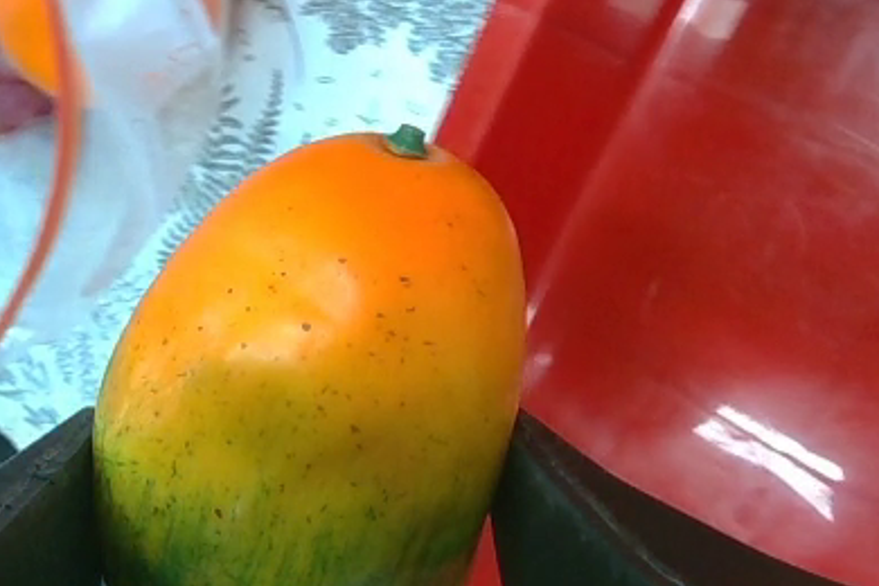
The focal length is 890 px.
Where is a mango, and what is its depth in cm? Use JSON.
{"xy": [312, 440], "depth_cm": 11.0}
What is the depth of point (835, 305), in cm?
23.5
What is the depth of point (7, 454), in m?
0.460
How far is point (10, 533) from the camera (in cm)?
9.4
